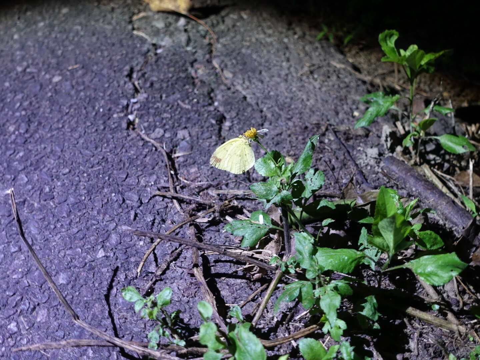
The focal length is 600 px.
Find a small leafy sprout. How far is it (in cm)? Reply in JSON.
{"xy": [387, 102], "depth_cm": 45.0}
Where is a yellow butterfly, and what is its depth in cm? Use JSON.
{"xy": [236, 152], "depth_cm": 39.0}
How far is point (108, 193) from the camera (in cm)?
42.3
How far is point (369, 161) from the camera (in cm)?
45.9
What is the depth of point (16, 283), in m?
0.378
